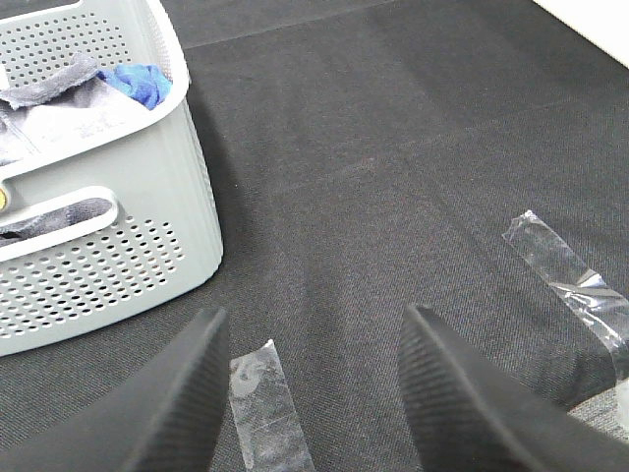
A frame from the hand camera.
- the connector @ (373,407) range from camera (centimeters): not in this picture
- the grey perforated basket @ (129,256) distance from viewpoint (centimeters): 36.9
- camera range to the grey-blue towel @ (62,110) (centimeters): 46.4
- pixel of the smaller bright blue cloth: (143,83)
